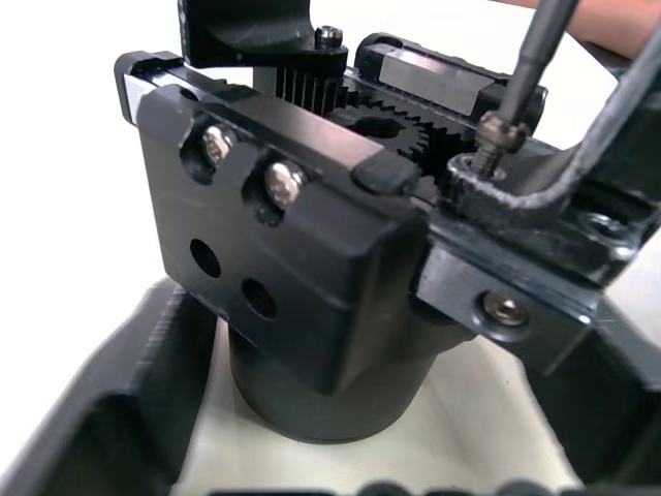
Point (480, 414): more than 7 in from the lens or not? no
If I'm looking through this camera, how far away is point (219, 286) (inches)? That's 2.4 in.
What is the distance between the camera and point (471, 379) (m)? Roughly 0.099 m.
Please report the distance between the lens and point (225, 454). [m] It's about 0.080 m away.
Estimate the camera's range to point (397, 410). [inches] Somewhere near 3.3 in.
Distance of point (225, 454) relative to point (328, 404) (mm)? 24 mm
